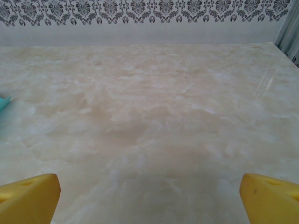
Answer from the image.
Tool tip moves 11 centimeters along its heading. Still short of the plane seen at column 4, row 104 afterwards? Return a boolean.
true
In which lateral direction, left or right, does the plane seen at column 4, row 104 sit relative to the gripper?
left
